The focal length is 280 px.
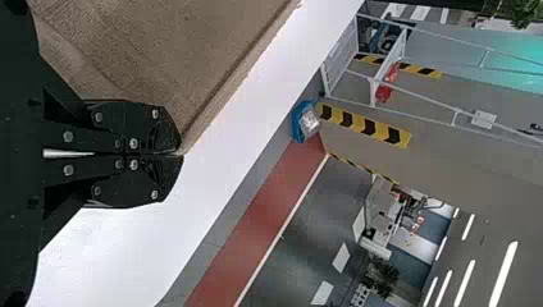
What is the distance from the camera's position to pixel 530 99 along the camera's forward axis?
73.07 inches

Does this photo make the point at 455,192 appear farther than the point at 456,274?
No

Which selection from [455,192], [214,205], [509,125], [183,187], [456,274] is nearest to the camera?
[183,187]

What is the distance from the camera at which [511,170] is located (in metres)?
1.671

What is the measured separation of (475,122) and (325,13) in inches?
76.21

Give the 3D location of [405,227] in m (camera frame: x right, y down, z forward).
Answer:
(5.532, 3.194, 11.806)

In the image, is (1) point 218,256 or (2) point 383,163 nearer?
(1) point 218,256

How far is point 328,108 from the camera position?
2308 millimetres

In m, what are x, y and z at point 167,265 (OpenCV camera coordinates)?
(-0.143, 0.149, 0.363)

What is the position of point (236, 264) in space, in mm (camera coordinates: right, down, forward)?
(-333, 948, 2347)

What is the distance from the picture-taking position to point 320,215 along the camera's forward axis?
3923 millimetres

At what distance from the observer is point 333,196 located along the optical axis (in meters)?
4.084

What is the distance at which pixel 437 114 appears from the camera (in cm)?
200.5

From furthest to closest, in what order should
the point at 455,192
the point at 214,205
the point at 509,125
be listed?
the point at 455,192 > the point at 509,125 > the point at 214,205

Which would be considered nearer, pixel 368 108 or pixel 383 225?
pixel 368 108

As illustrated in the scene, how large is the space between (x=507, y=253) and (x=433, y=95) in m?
4.650

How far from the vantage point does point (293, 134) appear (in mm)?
2241

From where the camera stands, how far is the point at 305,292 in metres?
5.052

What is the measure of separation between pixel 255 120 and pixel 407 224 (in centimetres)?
1245.1

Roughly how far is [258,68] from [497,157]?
6.482 ft

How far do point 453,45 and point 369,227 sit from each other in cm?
697.1

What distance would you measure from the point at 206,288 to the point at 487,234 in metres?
7.353

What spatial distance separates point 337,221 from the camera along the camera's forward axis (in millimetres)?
4967
